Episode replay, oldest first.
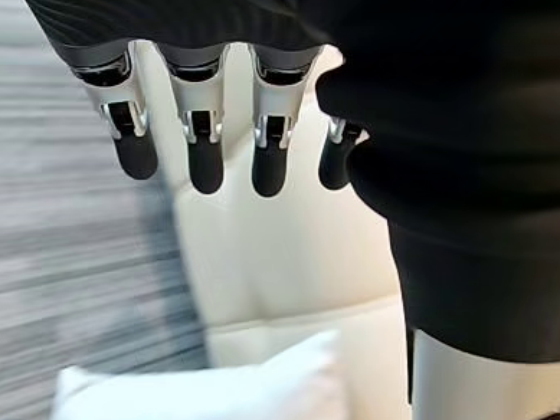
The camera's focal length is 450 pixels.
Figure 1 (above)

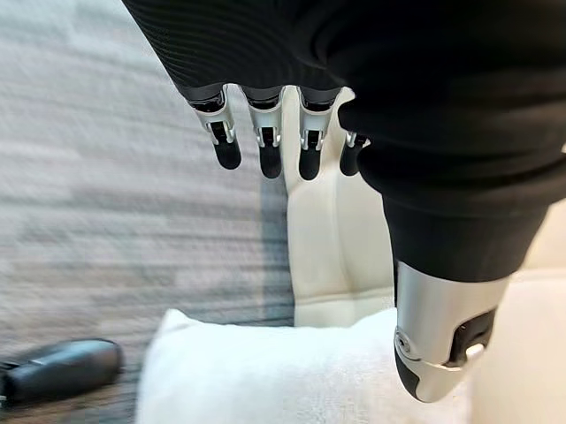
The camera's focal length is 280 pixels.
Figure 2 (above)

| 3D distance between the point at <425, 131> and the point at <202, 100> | 11.0 cm |
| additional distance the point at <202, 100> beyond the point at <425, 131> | 8.0 cm |
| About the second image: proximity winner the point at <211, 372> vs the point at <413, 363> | the point at <413, 363> |
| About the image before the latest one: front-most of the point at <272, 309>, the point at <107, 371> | the point at <272, 309> |
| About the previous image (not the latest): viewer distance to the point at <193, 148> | 18.6 cm |
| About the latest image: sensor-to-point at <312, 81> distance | 8.5 cm |
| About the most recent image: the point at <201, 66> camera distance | 8.4 cm |
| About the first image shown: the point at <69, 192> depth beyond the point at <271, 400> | 26.5 cm |
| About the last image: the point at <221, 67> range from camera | 8.4 cm |
